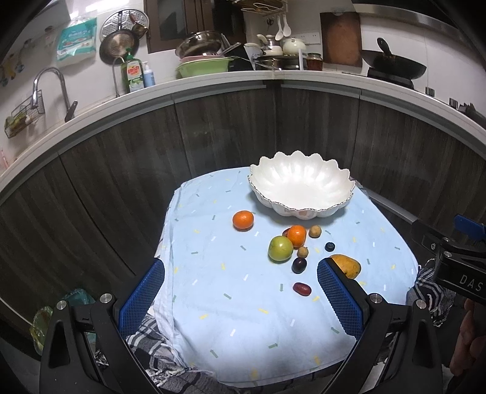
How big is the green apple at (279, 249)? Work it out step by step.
Actual size ≈ 4.7 cm
Opposite edges: (276, 261), (284, 236)
Size in the image = √((284 - 276)² + (261 - 236)²) = 26 px
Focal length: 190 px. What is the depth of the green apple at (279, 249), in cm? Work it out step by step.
Distance from the camera = focal length × actual size / size in the image = 190 × 4.7 / 26 = 34.3 cm
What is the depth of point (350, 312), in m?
0.06
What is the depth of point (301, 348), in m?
0.21
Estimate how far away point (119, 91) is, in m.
0.67
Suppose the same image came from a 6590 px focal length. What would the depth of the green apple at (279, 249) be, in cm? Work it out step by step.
Distance from the camera = focal length × actual size / size in the image = 6590 × 4.7 / 26 = 1191.3 cm
